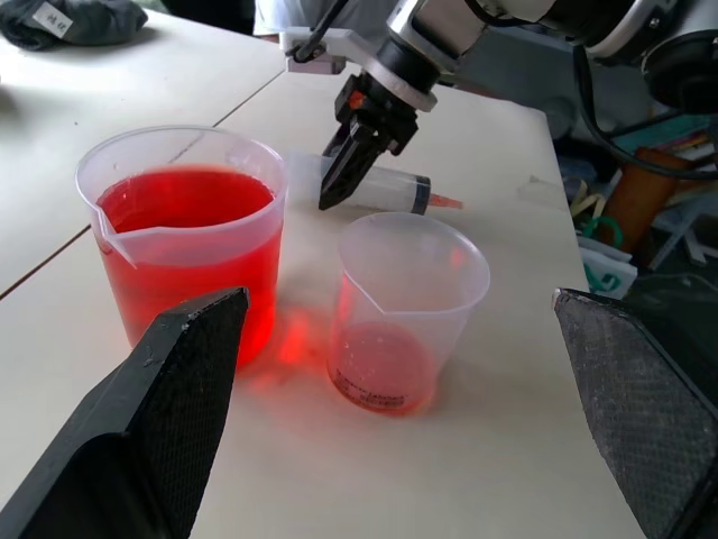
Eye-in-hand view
Say the depth of the syringe at (381, 186).
Answer:
Around 14.4 inches.
Say the depth of the point at (138, 240).
Answer:
Around 6.9 inches.
Say the depth of the point at (62, 290).
Answer:
Around 10.7 inches.
Say the depth of the point at (357, 97).
Answer:
Around 12.4 inches.
Say the depth of the point at (125, 246).
Answer:
Around 7.1 inches.
Say the depth of the point at (114, 199).
Answer:
Around 8.5 inches.
